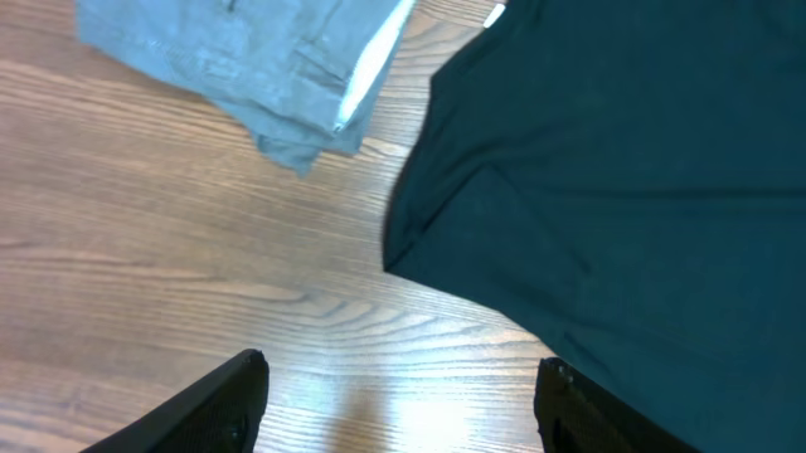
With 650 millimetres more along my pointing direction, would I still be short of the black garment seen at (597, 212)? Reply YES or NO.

NO

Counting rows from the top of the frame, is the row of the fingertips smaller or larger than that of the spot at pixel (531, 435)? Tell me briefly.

The row number is smaller for the fingertips.

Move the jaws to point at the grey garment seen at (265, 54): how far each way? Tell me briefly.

109 millimetres left and 53 millimetres up, then it's aligned.

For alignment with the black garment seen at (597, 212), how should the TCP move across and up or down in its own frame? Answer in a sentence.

Aligning the claw with the black garment seen at (597, 212) in the gripper frame takes 195 millimetres right and 96 millimetres down.

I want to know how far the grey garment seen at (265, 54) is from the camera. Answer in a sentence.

The depth is 320 millimetres.

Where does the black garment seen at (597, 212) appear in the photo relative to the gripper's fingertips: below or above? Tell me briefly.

In the photo, the black garment seen at (597, 212) is above the gripper's fingertips.

